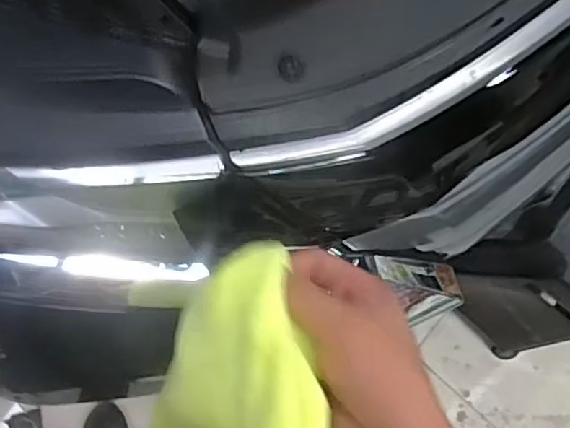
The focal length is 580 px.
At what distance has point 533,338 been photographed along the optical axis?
1323 millimetres

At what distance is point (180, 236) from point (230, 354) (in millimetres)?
126

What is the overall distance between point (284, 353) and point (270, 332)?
1.3cm

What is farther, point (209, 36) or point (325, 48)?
point (325, 48)

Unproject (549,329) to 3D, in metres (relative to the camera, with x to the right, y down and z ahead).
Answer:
(0.518, 0.245, 1.284)

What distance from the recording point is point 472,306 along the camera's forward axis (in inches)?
53.66

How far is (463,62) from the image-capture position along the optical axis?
0.455m

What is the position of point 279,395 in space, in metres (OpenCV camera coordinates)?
(-0.004, 0.091, 0.284)

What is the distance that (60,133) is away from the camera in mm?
366

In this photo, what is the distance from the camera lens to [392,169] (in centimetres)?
46.6

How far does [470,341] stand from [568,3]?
3.589 feet

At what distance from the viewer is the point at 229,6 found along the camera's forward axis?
391 mm

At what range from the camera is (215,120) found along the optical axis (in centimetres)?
37.5

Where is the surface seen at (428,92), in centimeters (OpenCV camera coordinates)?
(9.3, -8.1, 44.5)

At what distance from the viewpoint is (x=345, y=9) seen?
42.0 cm

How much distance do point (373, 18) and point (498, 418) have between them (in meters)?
1.287

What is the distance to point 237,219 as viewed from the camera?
1.413 ft

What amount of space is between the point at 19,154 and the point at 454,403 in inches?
52.17

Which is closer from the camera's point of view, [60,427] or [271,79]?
[271,79]

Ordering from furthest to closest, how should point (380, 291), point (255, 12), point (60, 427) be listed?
point (60, 427), point (255, 12), point (380, 291)

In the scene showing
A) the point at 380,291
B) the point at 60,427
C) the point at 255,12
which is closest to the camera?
the point at 380,291
